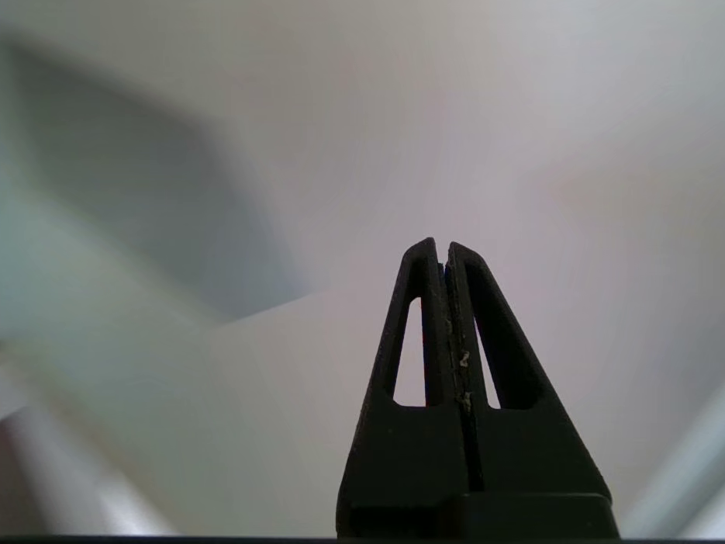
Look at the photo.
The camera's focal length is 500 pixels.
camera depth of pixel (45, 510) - 0.751 m
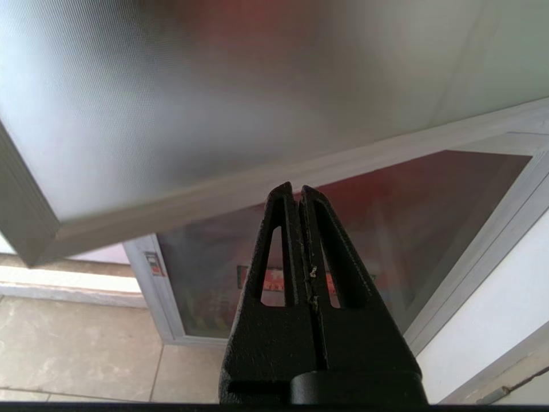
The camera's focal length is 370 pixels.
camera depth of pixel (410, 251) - 0.680 m
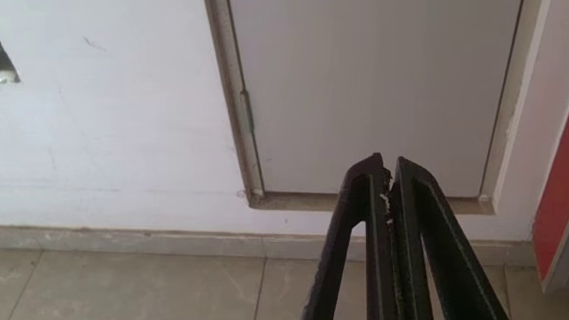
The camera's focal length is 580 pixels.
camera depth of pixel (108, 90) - 1.169 m
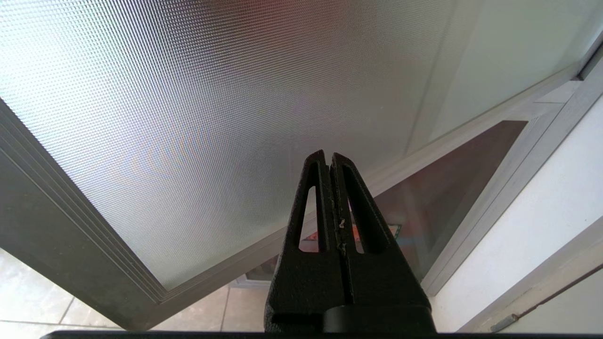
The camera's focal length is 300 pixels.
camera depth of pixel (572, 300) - 0.534 m
